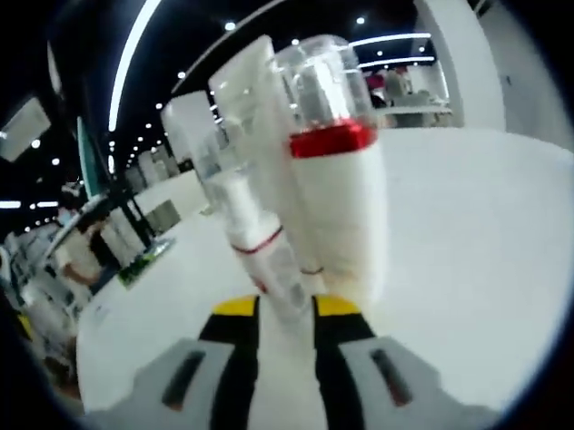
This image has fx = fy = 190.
**Question:** Is there a tall tube in this image? Write 1 for yes and 0 for no.
**Answer:** 1

**Question:** From the camera, how far is the larger bottle near (337, 205)? A rough figure will do. (Use "missing" if it's out of view.)
**Answer:** About 0.08 m.

